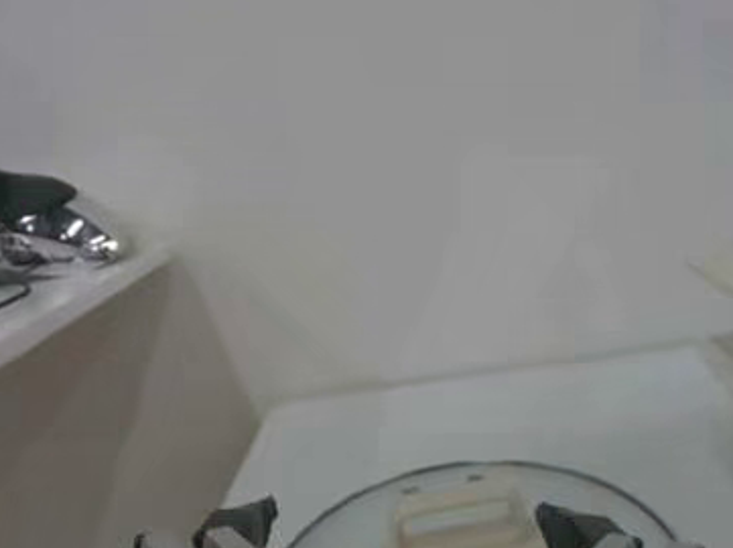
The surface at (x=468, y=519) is 2.2 inches above the table.
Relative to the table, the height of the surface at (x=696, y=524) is 0.0 inches.
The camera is 12.2 inches above the table.
